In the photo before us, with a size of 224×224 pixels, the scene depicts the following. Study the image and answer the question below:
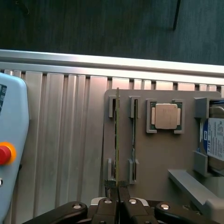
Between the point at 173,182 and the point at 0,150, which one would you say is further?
the point at 173,182

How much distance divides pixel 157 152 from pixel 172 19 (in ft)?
3.745

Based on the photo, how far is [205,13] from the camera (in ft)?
3.955

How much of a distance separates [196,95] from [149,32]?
3.246ft

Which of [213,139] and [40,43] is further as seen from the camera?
[40,43]

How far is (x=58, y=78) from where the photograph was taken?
33.5 centimetres

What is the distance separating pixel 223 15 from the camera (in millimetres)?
1210

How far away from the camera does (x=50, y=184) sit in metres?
0.333

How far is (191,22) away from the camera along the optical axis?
120.0cm

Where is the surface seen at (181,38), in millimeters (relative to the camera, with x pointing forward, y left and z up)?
(1196, -448, 475)

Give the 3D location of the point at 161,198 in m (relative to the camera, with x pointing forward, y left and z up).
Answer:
(0.325, -0.088, -0.153)

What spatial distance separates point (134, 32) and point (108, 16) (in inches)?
7.97

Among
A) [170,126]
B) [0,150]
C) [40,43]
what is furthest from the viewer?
[40,43]

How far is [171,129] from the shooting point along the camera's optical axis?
0.326 meters

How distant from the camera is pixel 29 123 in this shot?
0.333 metres

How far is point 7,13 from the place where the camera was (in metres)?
1.167

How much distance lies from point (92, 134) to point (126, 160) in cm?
7.6
